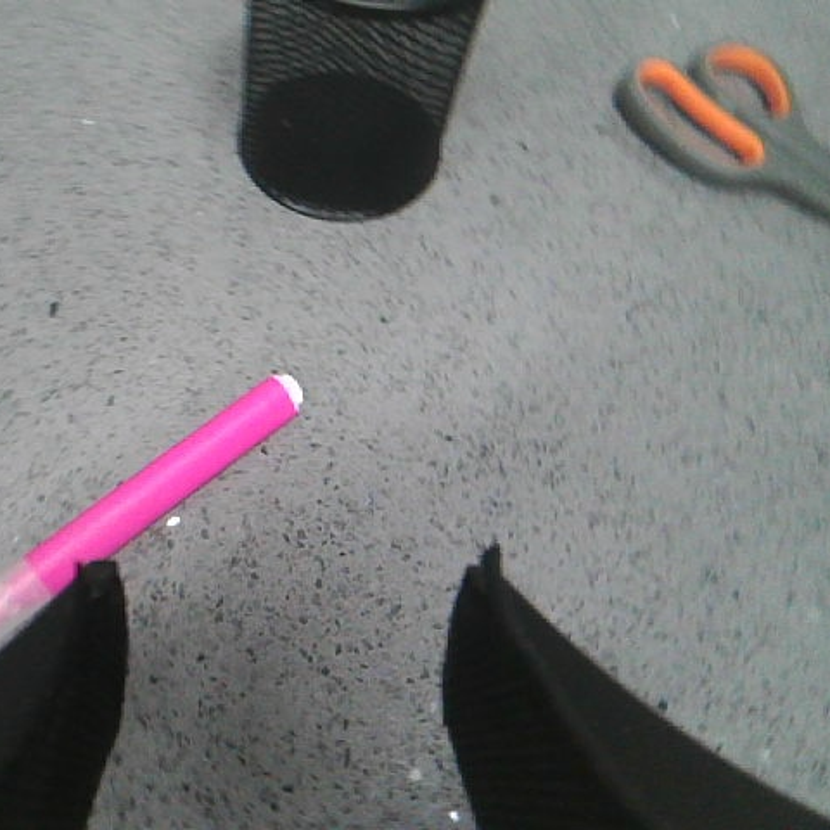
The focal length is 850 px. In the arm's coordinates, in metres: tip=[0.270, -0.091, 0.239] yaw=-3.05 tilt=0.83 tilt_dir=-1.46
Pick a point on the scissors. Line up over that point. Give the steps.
Scissors: pixel (727, 121)
Spot straight below the gripper: (282, 724)
Offset right in the picture: about 0.176 m
Offset up in the picture: about 0.235 m
Picture right, in the arm's axes = (cos(yaw), sin(yaw)) = (cos(-3.05), sin(-3.05)) = (-0.996, -0.091)
Picture up, in the arm's axes = (-sin(yaw), cos(yaw)) = (0.091, -0.996)
Move = offset right * picture right + offset up * picture up = 0.176 * (-0.996, -0.091) + 0.235 * (0.091, -0.996) = (-0.154, -0.250) m
New position = tip + move = (0.270, -0.091) + (-0.154, -0.250) = (0.116, -0.341) m
Distance to move = sqrt((-0.154)^2 + (-0.250)^2) = 0.294 m
Lined up before the move (within 0.02 m)? 0.294 >= 0.02, so no
